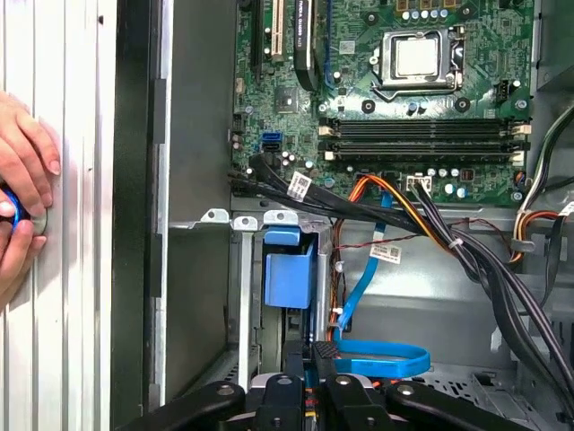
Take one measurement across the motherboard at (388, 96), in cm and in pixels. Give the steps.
True size: about 24.6 cm
Opposite edges: (235, 90), (531, 103)
Size in pixels = sqrt((531 - 235)^2 + (103 - 90)^2) = 296 px
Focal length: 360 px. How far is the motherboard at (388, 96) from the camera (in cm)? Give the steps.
Depth = focal length * true size / size in pixels = 360 * 24.6 / 296 = 29.9 cm
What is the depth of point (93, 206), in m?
0.380
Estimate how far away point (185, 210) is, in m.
0.228
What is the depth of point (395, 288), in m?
0.320
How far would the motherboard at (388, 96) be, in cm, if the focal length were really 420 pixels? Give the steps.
Depth = focal length * true size / size in pixels = 420 * 24.6 / 296 = 34.9 cm
